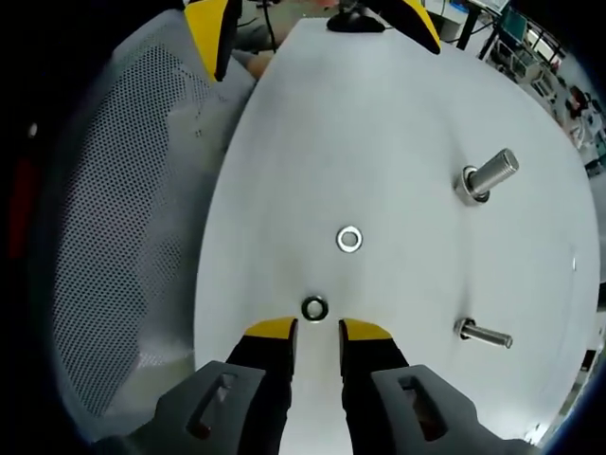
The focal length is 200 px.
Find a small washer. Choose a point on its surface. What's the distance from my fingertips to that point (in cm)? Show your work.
Where the fingertips would meet: at (316, 323), depth ≈ 12.5 cm
Small washer: at (347, 248), depth ≈ 13.9 cm
Ahead = object depth - fingertip depth = 13.9 - 12.5 = 1.4 cm
Right of the fingertips ≈ 2.2 cm
Down from the fingertips ≈ -5.0 cm
Distance = sqrt(ahead^2 + right^2 + down^2) = sqrt(1.4^2 + 2.2^2 + (-5.0)^2) = 5.6 cm
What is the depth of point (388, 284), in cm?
13.1
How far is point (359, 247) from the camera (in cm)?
13.9
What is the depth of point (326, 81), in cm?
17.8
